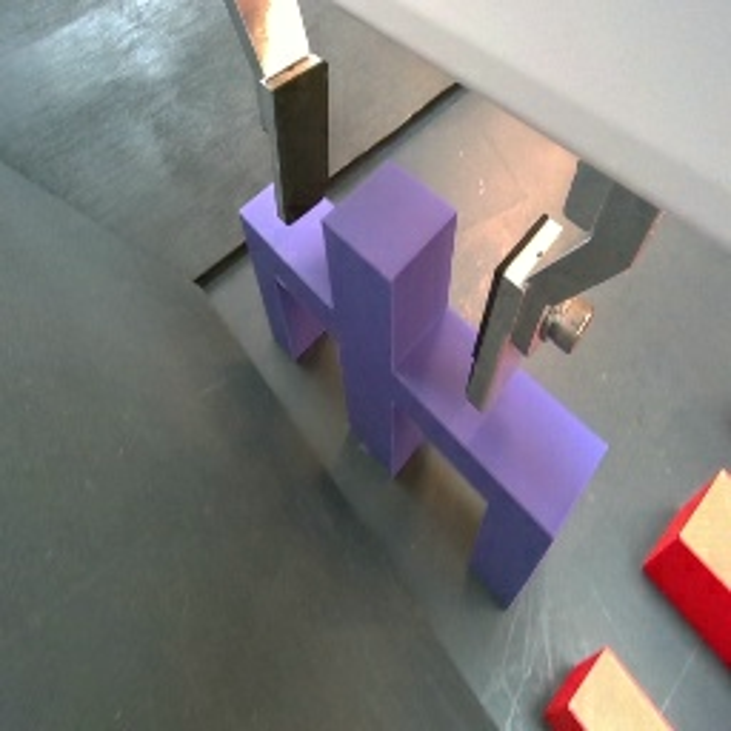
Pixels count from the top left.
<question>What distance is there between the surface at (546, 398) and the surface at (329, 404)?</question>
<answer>Roughly 4.5 inches.</answer>
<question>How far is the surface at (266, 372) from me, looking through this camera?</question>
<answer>Roughly 9.4 inches.</answer>
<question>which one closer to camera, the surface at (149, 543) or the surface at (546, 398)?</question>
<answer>The surface at (149, 543).</answer>
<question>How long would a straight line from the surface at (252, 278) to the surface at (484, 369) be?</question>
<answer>Roughly 7.0 inches.</answer>
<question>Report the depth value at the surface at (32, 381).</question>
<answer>Roughly 5.4 inches.</answer>
